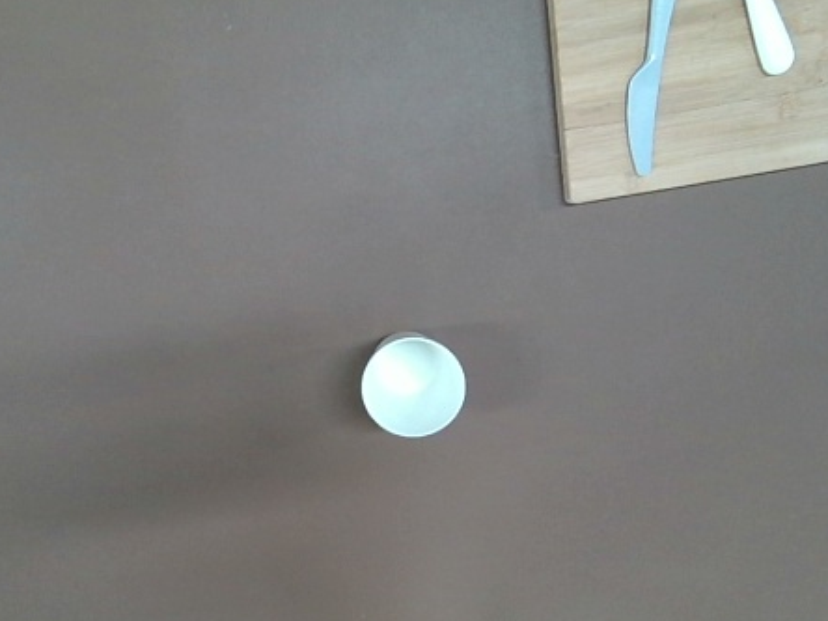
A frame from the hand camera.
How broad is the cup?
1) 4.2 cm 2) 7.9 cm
2)
